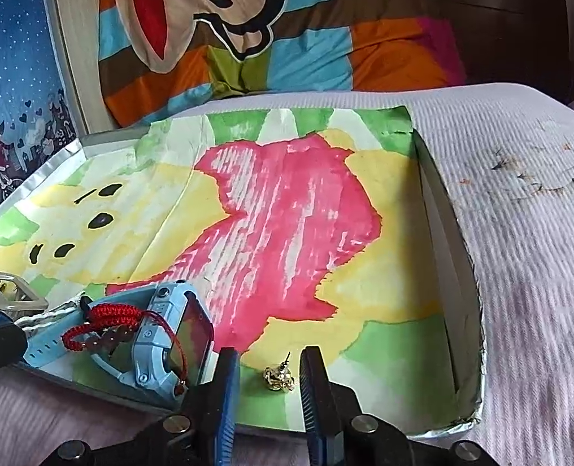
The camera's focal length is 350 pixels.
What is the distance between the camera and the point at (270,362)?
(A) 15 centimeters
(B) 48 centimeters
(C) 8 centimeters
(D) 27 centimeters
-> (A) 15 centimeters
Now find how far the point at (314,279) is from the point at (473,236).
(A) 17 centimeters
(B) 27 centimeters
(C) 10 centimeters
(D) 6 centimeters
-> (C) 10 centimeters
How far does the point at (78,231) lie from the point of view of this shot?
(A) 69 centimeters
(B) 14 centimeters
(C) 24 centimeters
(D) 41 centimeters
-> (C) 24 centimeters
